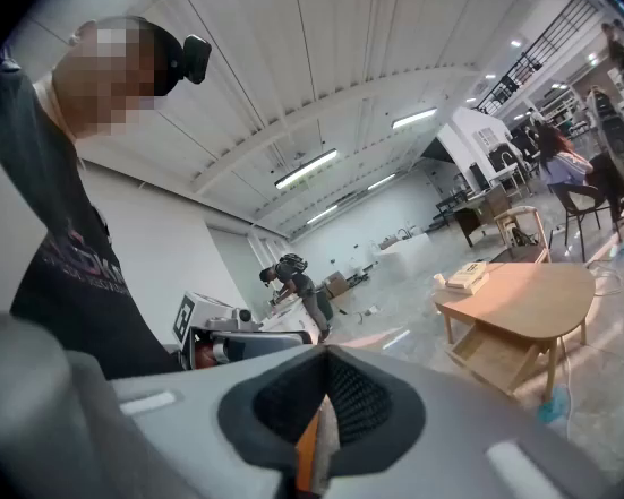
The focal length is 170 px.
**From the camera's point of view, which is nearer: the spot at [262, 297] or the spot at [335, 260]?**
the spot at [262, 297]

**From the camera's point of view, which is nearer: the spot at [253, 297] or the spot at [458, 356]?**
the spot at [458, 356]

**From the camera's point of view, which is nearer: the spot at [213, 157] or the spot at [400, 209]?**
the spot at [213, 157]

**From where this photo was taken, how far away is the spot at [364, 329] in feet?**
~7.1ft

**What's the length of the vector from the spot at [364, 329] to the spot at [335, 260] in feet?**
~9.7ft

